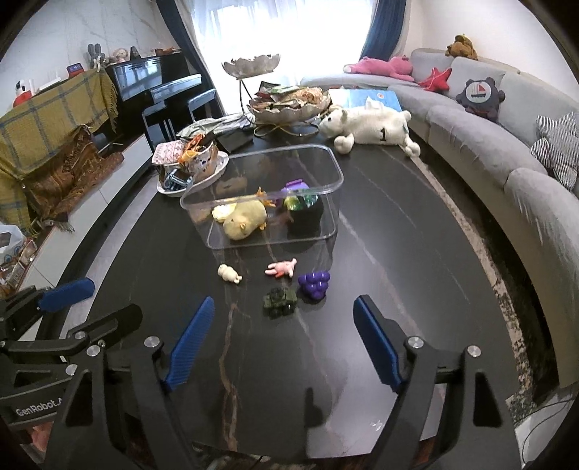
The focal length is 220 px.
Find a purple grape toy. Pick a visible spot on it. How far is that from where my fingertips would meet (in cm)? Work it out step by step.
Where the fingertips would meet: at (285, 296), depth: about 12.9 cm
Purple grape toy: at (312, 283), depth: about 25.6 cm
Ahead = object depth - fingertip depth = 25.6 - 12.9 = 12.7 cm
Right of the fingertips: about 3.3 cm
Down from the fingertips: about 1.9 cm
Straight-line distance = sqrt(ahead^2 + right^2 + down^2) = sqrt(12.7^2 + 3.3^2 + 1.9^2) = 13.3 cm
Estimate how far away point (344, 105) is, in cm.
62.8
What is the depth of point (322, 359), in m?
0.216
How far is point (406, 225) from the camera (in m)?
0.334
